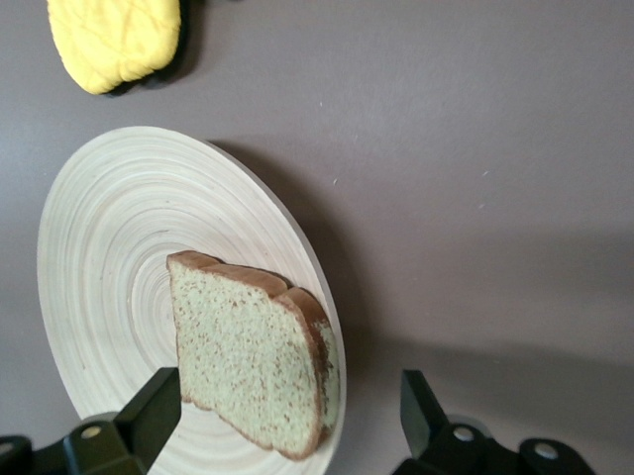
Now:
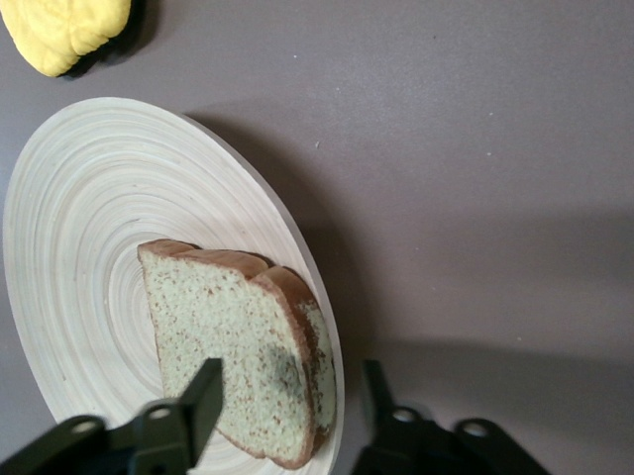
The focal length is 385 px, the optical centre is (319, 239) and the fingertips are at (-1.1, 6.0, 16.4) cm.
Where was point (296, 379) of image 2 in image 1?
[308, 385]
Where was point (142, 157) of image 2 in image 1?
[177, 179]
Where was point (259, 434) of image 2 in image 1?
[269, 429]
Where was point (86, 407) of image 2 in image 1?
[103, 395]
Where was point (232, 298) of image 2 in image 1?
[255, 312]
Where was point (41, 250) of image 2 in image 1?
[72, 250]
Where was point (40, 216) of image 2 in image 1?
[74, 219]
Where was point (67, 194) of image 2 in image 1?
[103, 202]
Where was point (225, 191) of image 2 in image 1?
[253, 218]
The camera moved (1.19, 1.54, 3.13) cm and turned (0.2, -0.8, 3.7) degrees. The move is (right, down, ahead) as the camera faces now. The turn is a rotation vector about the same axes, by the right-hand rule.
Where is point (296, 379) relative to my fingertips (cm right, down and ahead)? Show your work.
Same point in image 1: (308, 385)
Lens distortion: small
With the camera's turn undone = (308, 385) rotated by (-0.2, 0.8, -3.7) degrees = (323, 387)
Disparity in x = 323 - 296 = 27 px
Pixels from centre = 323 - 319 = 4 px
Depth = (focal length * move right - pixels from centre * move ahead) / disparity = (385 * 1.19 - 4 * 3.13) / 27 = (458.15 - 12.52) / 27 = 445.63 / 27 = 16.5 cm
Right of the camera = (x - centre x) * depth / focal length = (296 - 319) * 16.5 / 385 = -1.0 cm
Down from the camera = (y - centre y) * depth / focal length = (379 - 239) * 16.5 / 385 = 6.0 cm
Offset = (right, down, depth) - fingertips = (-1.0, 6.0, 16.5) - (-1.1, 6.0, 16.4) = (0.1, 0.0, 0.1) cm
Between the fingers? yes
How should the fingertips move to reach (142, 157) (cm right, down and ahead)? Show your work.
Same point in image 1: (177, 179)
Lens distortion: small
With the camera's turn undone = (177, 179) rotated by (-0.2, 0.8, -3.7) degrees = (180, 190)
Disparity in x = 180 - 142 = 38 px
Pixels from centre = 180 - 319 = -139 px
Depth = (focal length * move right - pixels from centre * move ahead) / disparity = (385 * 1.19 - (-139) * 3.13) / 38 = (458.15 - (-435.07)) / 38 = 893.22 / 38 = 23.5 cm
Right of the camera = (x - centre x) * depth / focal length = (142 - 319) * 23.5 / 385 = -10.8 cm
Down from the camera = (y - centre y) * depth / focal length = (157 - 239) * 23.5 / 385 = -5.0 cm
Offset = (right, down, depth) - fingertips = (-10.8, -5.0, 23.5) - (-1.1, 6.0, 16.4) = (-9.7, -11.0, 7.1) cm
Between the fingers? no
